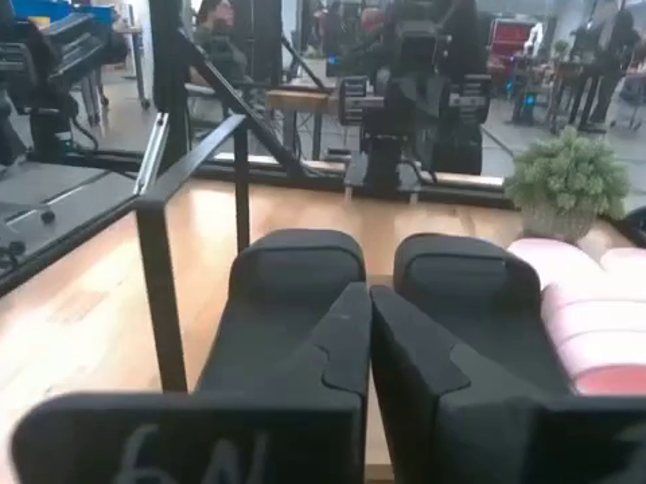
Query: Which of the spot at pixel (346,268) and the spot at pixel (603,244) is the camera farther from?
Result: spot at pixel (603,244)
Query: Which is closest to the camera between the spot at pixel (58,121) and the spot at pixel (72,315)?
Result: spot at pixel (72,315)
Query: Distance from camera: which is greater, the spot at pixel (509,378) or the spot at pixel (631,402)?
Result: spot at pixel (509,378)
